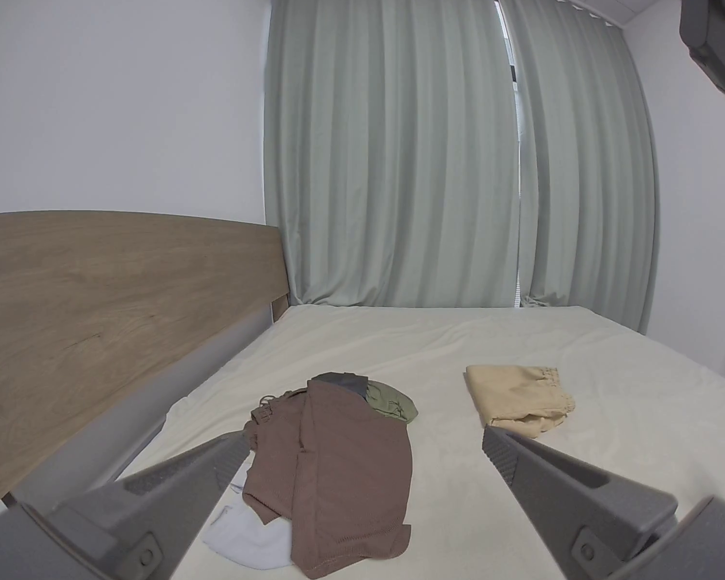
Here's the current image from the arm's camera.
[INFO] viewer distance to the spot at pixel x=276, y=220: 139.7 centimeters
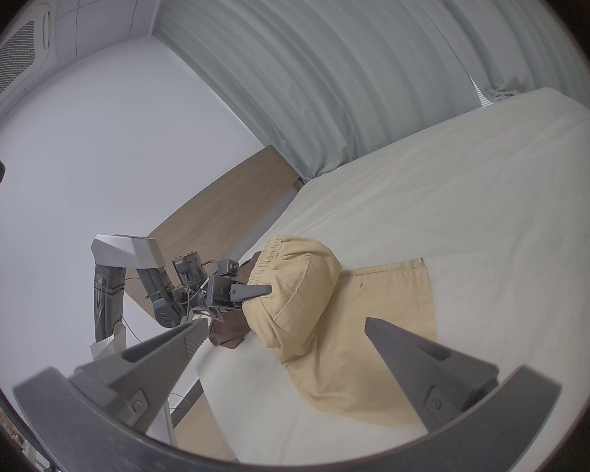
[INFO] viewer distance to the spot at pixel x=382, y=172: 69.0 centimeters
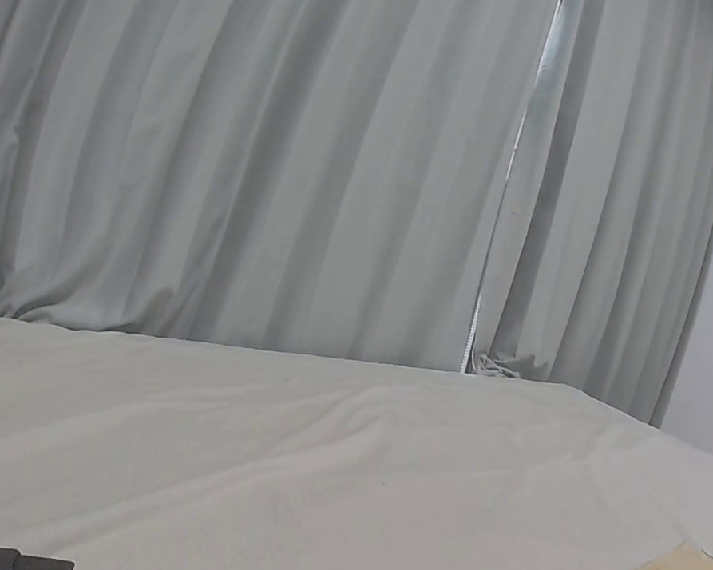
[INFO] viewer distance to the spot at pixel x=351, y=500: 40.6 centimeters
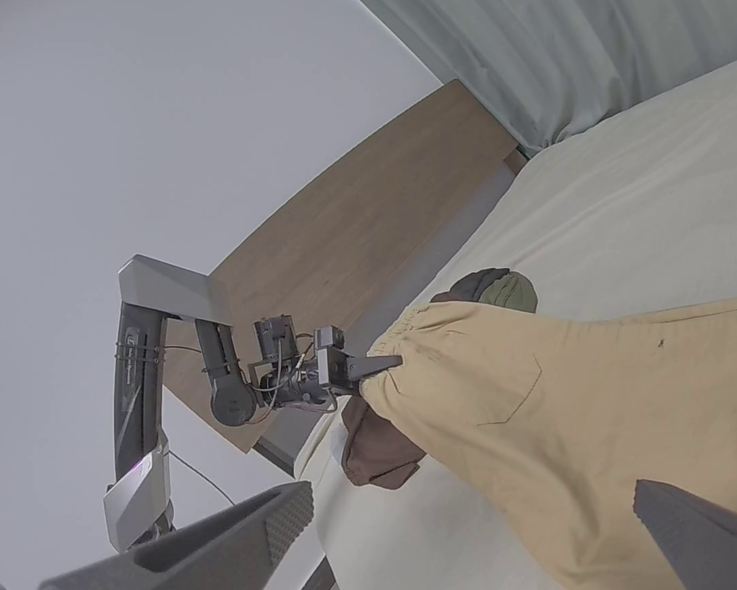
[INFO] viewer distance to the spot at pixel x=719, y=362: 18.4 centimeters
